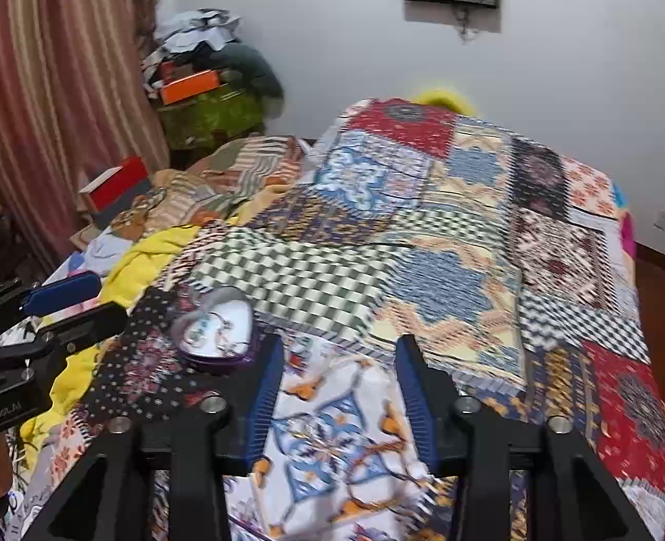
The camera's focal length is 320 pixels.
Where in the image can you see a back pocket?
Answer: Can't see any back pocket.
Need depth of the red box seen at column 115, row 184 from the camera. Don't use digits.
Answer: Ninety-eight centimetres.
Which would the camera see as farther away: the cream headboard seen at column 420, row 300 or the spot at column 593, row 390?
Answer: No cream headboard in this image.
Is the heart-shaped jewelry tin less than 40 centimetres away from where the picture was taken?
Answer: Yes.
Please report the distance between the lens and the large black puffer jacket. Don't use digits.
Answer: Not in this picture.
